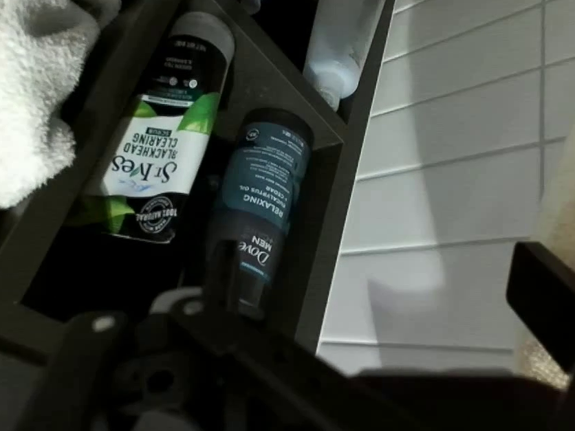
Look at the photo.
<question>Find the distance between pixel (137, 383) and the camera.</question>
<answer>Around 4.3 in</answer>
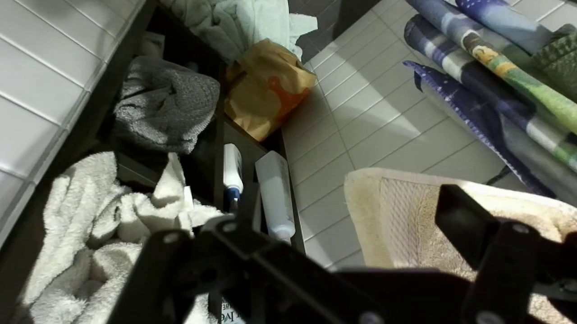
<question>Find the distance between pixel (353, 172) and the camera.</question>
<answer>Around 11.4 in</answer>
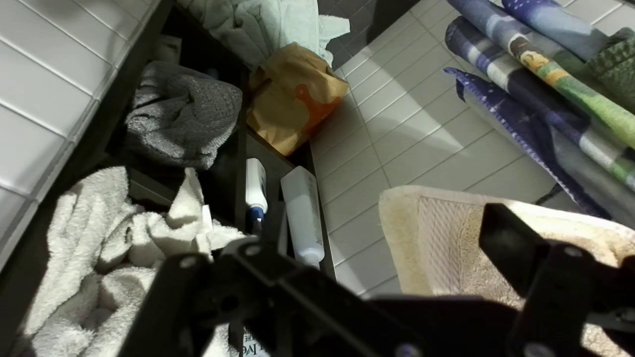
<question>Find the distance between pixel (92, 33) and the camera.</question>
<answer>Around 17.0 in</answer>
